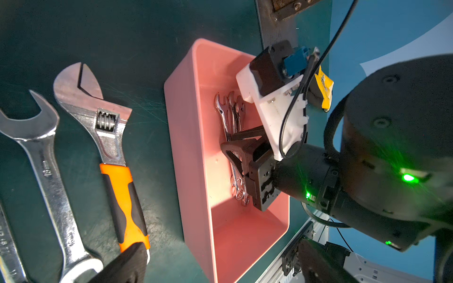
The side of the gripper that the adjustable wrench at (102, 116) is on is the left.
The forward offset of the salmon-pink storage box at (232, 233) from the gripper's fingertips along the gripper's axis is 10.5 centimetres.
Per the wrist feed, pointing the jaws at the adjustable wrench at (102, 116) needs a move up.
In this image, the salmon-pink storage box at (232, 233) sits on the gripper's right.
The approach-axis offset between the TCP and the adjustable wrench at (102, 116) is 8.1 centimetres.
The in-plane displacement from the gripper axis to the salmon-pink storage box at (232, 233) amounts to 1.2 centimetres to the right and 13.9 centimetres down.
